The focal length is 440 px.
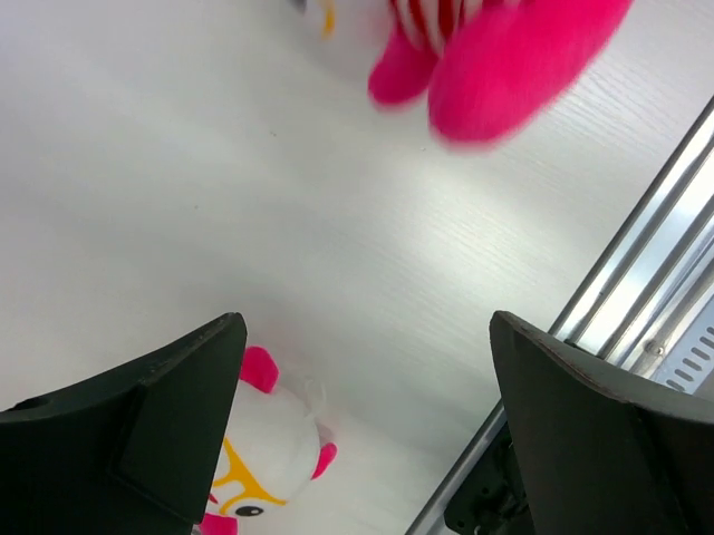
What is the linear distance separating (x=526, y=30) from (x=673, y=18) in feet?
0.94

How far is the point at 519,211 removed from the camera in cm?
34.2

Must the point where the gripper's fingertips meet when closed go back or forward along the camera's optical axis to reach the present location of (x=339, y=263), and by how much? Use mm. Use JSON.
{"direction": "forward", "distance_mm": 205}

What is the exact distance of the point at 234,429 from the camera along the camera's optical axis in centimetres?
29.7

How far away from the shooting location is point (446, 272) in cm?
35.3

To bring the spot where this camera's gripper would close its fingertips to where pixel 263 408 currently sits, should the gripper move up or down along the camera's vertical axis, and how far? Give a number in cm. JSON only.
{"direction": "down", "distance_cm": 8.1}

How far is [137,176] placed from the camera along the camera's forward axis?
0.35 metres

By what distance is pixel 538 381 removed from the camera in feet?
0.35

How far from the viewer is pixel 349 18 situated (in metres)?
0.32

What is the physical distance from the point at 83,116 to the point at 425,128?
268 mm

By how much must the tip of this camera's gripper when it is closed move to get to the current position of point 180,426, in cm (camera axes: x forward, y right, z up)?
(-4.9, -4.3, -1.8)

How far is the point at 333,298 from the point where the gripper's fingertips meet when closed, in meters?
0.21

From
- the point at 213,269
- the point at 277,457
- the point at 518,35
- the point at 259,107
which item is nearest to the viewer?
the point at 518,35

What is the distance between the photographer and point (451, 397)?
0.37 m

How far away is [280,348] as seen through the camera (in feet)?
1.21

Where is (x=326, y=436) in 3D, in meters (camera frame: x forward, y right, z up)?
(0.383, -0.032, -0.148)

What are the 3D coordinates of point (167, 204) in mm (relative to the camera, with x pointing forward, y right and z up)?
(349, -157, 51)

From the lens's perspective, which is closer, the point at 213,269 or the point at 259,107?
the point at 259,107

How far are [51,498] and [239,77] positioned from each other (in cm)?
32.5

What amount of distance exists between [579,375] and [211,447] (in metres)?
0.10

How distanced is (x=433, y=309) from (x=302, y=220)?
129 mm

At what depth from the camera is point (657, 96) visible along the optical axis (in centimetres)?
32.3

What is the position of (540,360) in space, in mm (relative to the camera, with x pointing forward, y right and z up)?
(104, 43, -22)

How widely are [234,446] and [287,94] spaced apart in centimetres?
25.9

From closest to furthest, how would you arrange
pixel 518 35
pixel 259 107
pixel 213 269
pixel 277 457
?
pixel 518 35, pixel 277 457, pixel 259 107, pixel 213 269

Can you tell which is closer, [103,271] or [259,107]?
[259,107]

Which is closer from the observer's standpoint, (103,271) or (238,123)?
(238,123)
